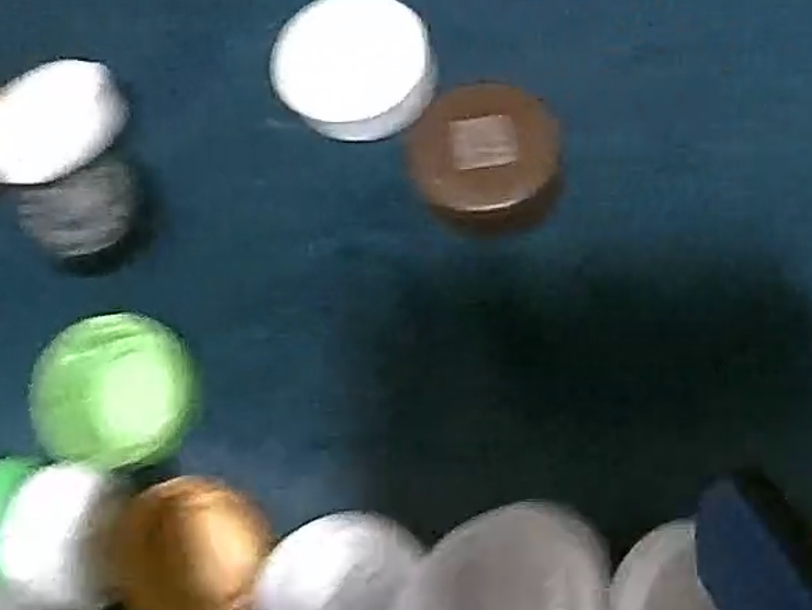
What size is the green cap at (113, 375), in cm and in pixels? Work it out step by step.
True size ≈ 3.2 cm
Opposite edges: (113, 314), (113, 470)
Apparent size = 470 − 314 = 156 px
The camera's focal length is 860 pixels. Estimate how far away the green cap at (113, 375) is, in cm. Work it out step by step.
Depth = focal length × true size / apparent size = 860 × 3.2 / 156 = 17.6 cm
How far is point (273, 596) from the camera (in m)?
0.150
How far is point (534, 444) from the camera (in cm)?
15.6
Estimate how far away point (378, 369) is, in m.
0.168
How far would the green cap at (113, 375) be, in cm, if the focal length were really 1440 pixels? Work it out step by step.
Depth = focal length × true size / apparent size = 1440 × 3.2 / 156 = 29.5 cm
